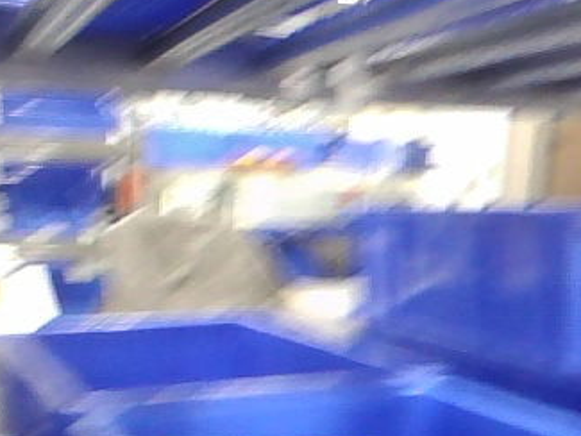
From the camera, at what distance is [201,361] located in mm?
1081

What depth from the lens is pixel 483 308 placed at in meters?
0.95

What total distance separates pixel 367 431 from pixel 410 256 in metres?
0.33

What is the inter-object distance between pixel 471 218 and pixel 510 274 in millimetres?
83

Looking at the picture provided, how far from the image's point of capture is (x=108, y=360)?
1035mm

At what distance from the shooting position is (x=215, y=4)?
804 mm

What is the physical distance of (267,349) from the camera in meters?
1.05

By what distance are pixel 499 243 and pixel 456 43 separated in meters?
0.22

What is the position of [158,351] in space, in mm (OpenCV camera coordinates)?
(-161, 163, 1059)

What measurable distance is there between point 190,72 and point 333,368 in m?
0.36

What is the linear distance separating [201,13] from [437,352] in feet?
1.53

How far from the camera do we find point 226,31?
0.83 m

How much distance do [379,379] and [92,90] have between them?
0.43m

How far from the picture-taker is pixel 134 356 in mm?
1048

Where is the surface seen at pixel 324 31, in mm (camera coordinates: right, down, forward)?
(34, -188, 902)

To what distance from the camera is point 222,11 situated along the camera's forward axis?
788 millimetres

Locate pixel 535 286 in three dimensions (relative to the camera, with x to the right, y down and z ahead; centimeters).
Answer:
(24.3, 6.9, 89.2)

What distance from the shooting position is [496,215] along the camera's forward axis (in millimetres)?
949
